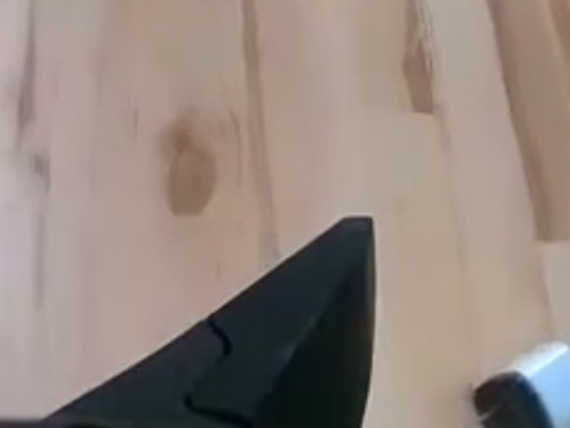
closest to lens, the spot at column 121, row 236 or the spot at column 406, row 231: The spot at column 121, row 236
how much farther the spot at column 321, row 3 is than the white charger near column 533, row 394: 6.5 cm
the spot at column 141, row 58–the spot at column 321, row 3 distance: 8.7 cm
